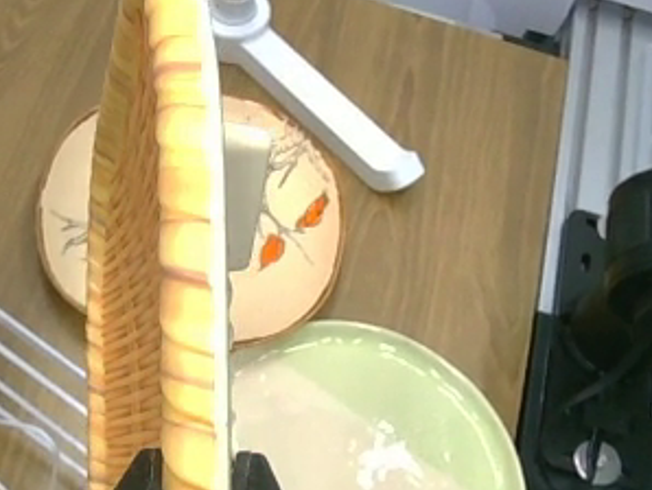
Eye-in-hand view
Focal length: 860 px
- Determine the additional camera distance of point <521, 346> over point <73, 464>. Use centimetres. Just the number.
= 11.2
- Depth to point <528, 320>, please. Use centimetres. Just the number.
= 58.5
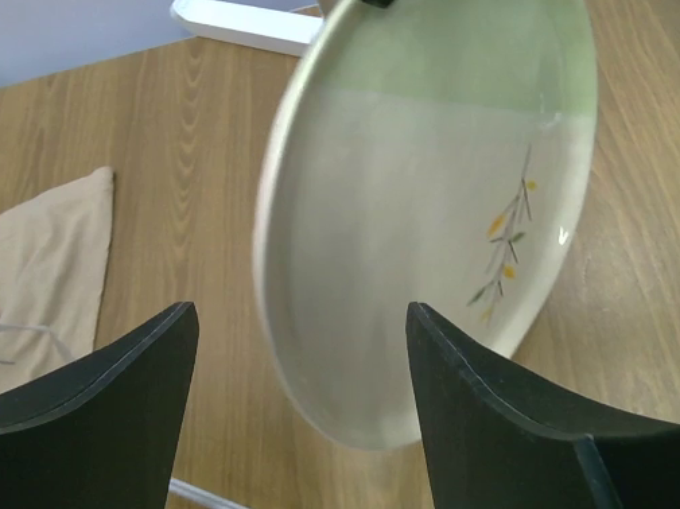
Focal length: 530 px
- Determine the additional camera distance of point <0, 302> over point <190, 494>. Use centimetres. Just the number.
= 9.8
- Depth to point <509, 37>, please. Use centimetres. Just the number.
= 20.1
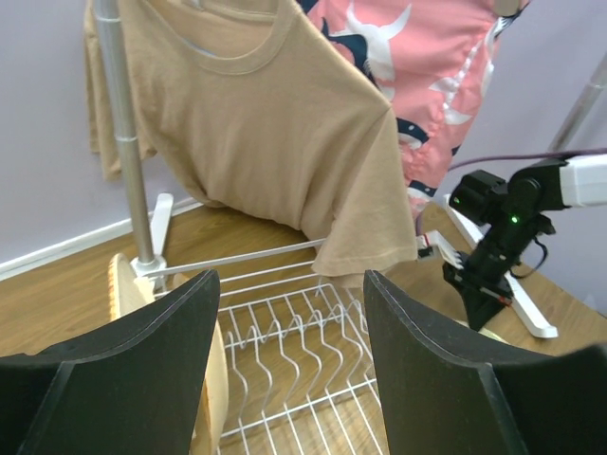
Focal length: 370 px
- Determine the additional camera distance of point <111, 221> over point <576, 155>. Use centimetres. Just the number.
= 21.9
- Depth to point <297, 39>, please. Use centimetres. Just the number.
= 34.7
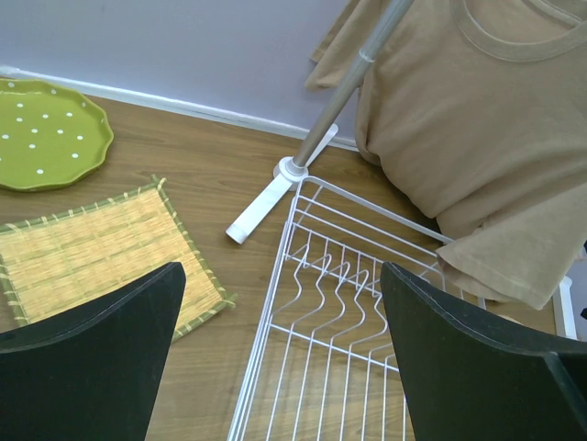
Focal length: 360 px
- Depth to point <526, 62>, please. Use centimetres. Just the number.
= 39.1
